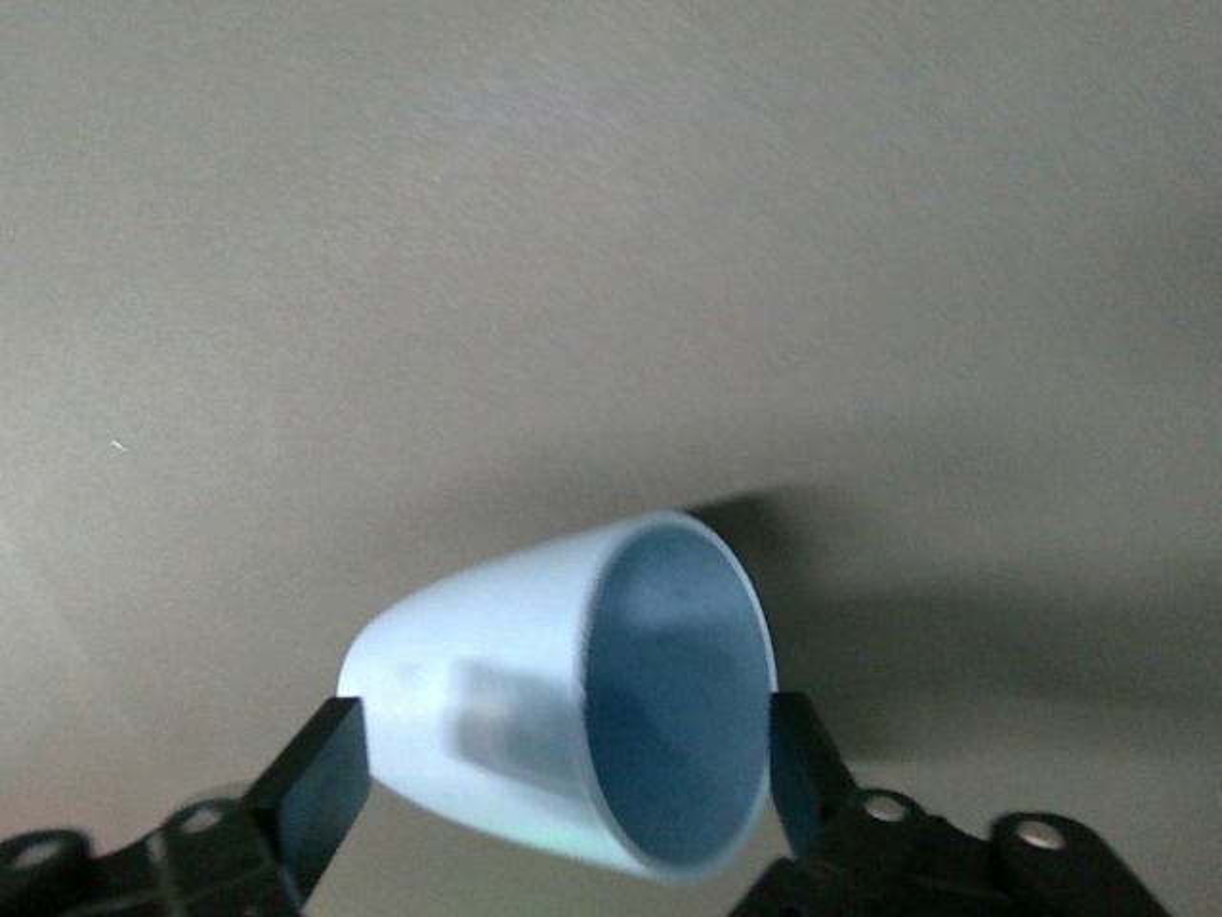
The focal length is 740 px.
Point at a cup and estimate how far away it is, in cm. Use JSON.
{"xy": [566, 696], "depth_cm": 14.2}
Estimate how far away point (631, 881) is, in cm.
26.1
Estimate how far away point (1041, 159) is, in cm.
13.7
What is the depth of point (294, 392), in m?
0.254
